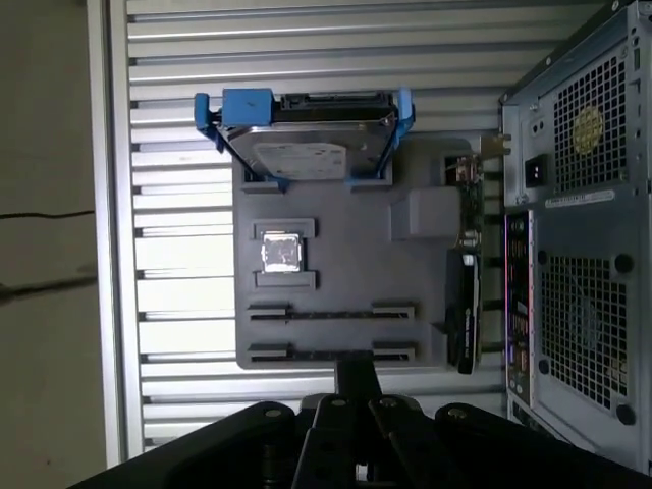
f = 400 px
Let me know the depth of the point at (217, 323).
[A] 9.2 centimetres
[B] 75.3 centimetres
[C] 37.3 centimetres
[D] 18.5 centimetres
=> [C]
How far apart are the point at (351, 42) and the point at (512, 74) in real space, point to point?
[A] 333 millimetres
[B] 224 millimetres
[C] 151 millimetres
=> [C]
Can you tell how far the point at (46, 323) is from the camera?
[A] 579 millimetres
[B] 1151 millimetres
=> [B]
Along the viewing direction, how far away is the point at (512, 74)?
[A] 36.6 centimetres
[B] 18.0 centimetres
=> [A]
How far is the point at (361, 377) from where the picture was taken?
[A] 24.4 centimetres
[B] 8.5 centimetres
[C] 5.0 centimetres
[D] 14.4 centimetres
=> [D]
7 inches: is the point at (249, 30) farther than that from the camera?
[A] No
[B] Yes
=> [B]
